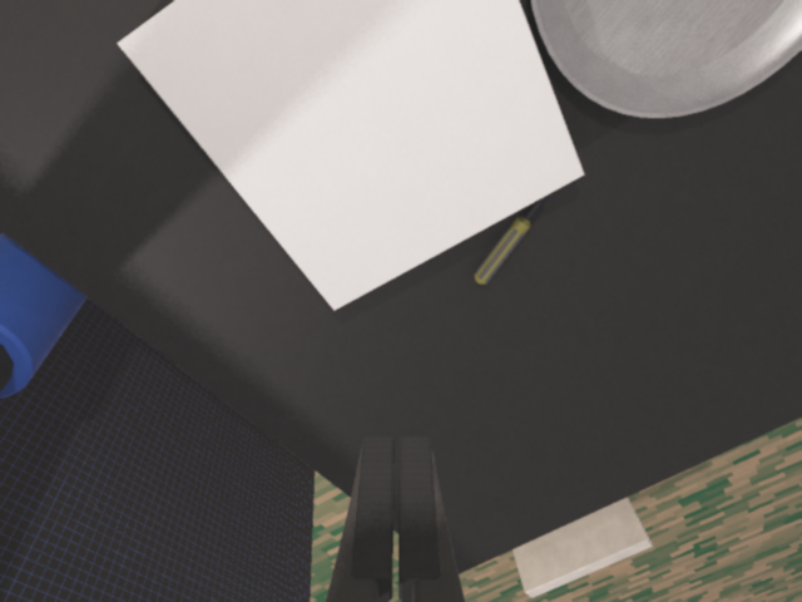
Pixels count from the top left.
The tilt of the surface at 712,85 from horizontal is 37°.
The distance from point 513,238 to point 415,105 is 13.1 cm.
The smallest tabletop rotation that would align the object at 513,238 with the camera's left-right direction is 59°.
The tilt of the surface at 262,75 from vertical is 90°.
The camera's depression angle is 56°.
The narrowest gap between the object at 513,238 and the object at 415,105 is 0.5 cm.
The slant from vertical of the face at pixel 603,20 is 90°.
